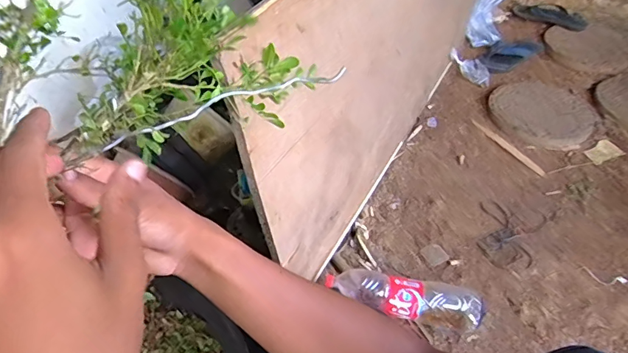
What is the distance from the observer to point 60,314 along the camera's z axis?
0.172m

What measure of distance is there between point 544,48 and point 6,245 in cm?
177.1

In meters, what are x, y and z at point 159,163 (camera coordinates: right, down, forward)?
(-0.365, -0.031, 1.066)

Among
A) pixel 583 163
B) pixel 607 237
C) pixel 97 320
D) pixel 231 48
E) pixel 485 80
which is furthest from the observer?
pixel 485 80

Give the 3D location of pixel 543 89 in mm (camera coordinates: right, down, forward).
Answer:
(728, -277, 1433)

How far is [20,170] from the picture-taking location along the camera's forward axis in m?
0.189

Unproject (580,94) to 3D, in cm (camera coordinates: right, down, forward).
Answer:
(82.5, -25.6, 140.1)

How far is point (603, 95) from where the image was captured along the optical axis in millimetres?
1388

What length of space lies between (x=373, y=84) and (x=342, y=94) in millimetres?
155

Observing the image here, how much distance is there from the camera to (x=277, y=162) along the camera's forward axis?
720mm

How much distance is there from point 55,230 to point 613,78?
5.564ft

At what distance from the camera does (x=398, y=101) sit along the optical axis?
3.851ft

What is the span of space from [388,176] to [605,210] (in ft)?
1.719

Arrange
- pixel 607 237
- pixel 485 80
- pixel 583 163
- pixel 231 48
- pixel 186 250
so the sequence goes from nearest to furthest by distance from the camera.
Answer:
pixel 186 250 → pixel 231 48 → pixel 607 237 → pixel 583 163 → pixel 485 80

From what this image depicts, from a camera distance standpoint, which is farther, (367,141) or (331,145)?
(367,141)

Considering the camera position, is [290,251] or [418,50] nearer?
[290,251]

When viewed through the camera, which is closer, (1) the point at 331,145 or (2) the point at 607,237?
(1) the point at 331,145

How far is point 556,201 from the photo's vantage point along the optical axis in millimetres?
1130

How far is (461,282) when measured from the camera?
1021mm

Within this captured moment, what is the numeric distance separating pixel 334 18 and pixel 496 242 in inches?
25.67

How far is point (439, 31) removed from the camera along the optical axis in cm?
141.6

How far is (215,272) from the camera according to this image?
365 mm

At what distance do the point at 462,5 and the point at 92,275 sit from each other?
166.6 centimetres
